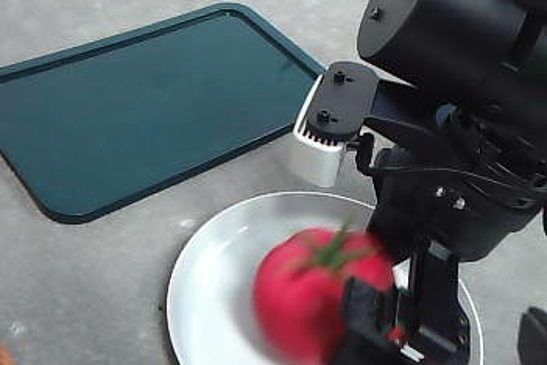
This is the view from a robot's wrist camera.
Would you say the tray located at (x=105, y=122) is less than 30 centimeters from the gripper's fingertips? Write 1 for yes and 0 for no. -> 0
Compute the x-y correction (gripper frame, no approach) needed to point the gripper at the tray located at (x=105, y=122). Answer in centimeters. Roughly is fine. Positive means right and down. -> [-12, 9]
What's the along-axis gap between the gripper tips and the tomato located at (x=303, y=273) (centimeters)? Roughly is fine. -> 24
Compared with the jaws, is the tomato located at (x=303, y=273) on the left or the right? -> right
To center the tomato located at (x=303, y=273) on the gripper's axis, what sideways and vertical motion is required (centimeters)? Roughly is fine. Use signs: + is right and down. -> [2, 12]
